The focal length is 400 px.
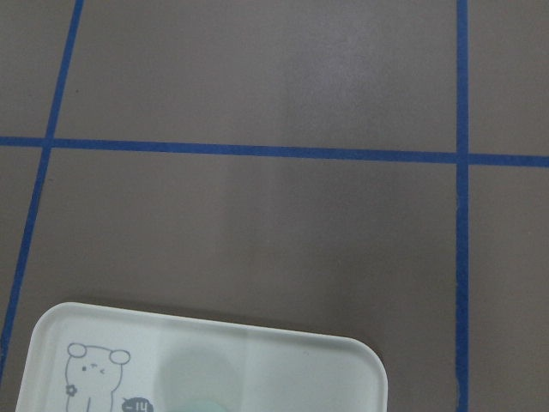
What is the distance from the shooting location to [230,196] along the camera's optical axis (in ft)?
1.266

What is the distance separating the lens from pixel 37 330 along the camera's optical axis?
0.365 m

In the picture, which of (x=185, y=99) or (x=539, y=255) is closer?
(x=539, y=255)

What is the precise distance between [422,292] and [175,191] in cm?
25.0

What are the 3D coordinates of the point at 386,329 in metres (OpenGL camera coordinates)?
(0.098, -0.110, -0.348)

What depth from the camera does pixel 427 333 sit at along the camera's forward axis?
34.4cm

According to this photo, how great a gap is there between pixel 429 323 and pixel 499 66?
25.6cm

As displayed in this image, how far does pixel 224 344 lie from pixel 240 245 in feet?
0.297

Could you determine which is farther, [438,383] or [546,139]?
[546,139]

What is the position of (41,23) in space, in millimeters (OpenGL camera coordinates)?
(-266, 207, -450)

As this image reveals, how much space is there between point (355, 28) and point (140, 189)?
0.275m

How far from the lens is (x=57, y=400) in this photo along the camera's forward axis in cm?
35.9

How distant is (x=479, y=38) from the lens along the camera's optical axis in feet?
1.291

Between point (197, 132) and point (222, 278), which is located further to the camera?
point (197, 132)

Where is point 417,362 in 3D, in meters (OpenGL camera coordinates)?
(0.123, -0.136, -0.340)

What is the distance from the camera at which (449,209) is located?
363 mm

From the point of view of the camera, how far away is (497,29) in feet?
1.291

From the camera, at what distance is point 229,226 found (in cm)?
38.0

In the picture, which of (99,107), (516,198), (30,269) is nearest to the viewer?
(516,198)

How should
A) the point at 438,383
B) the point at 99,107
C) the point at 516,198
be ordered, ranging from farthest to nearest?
the point at 99,107, the point at 516,198, the point at 438,383

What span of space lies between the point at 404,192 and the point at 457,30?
0.583 ft

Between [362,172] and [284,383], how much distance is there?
203 mm

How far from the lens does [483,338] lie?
338 mm
